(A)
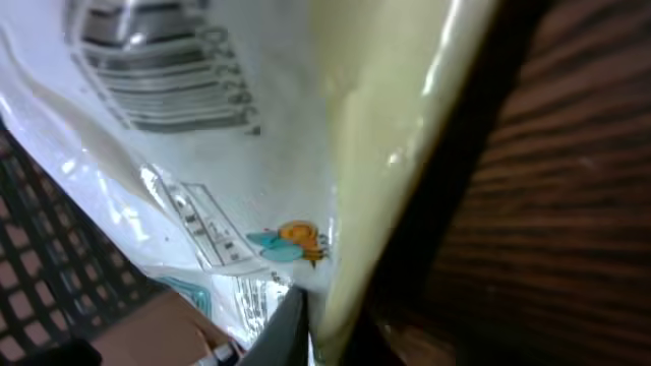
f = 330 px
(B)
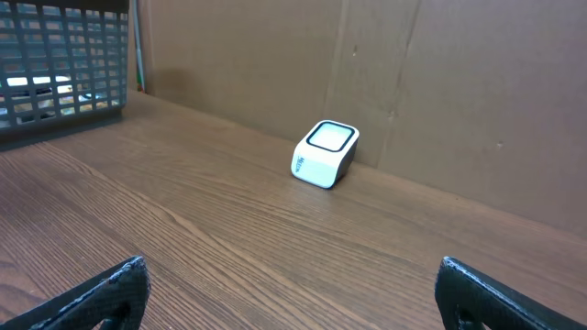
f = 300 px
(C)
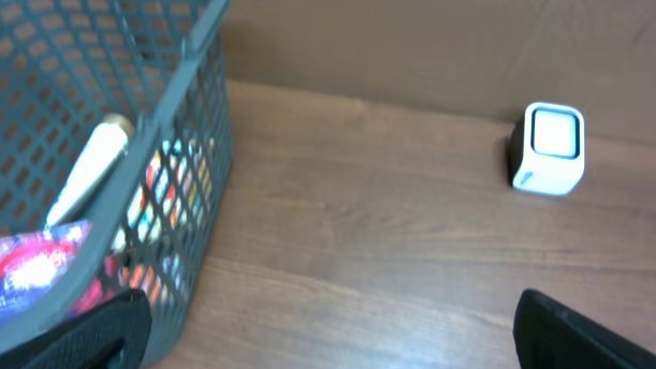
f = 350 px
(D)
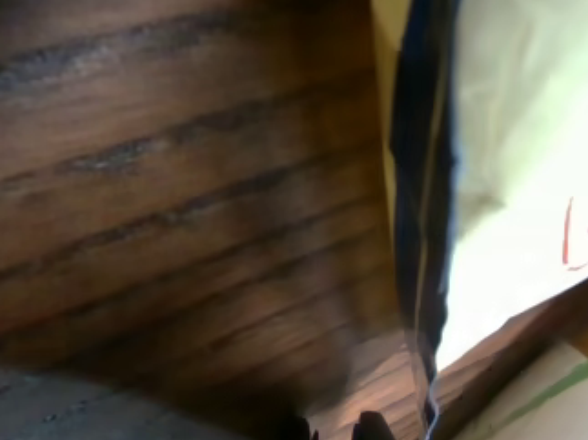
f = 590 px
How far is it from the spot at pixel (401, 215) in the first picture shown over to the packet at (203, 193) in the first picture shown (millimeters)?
61 mm
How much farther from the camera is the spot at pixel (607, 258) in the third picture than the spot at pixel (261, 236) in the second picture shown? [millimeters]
101 mm
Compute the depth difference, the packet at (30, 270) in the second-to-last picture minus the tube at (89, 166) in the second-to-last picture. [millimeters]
-104 mm
